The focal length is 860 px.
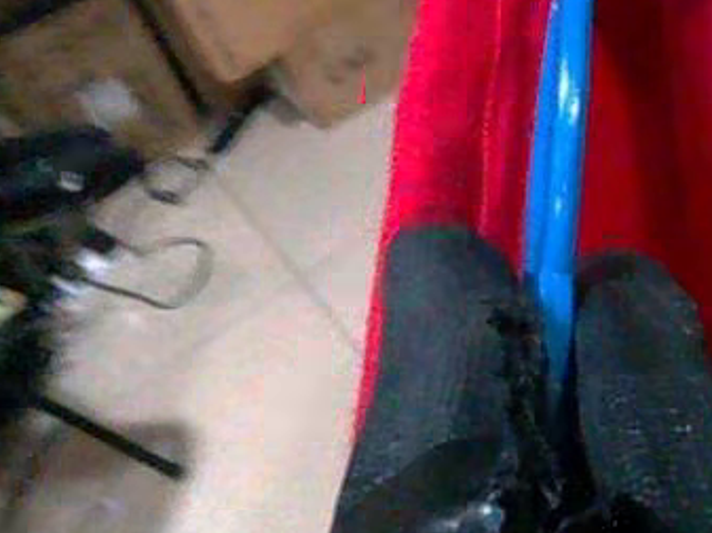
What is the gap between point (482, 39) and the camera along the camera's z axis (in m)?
0.12

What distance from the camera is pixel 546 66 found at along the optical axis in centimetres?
9.5

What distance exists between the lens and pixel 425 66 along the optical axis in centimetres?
11.6

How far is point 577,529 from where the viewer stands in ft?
0.20

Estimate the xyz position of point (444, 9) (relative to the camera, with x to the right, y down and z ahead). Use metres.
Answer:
(0.012, -0.036, 0.117)

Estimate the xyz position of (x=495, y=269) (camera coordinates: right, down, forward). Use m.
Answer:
(0.013, 0.000, 0.079)

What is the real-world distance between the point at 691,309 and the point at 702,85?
6.6 cm

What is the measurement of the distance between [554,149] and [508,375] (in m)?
0.03

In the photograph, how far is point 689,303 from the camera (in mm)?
79

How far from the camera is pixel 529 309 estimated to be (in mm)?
74

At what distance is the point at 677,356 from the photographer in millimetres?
70

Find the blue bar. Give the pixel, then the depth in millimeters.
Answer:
(573,121), 91 millimeters

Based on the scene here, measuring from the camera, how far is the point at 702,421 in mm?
65
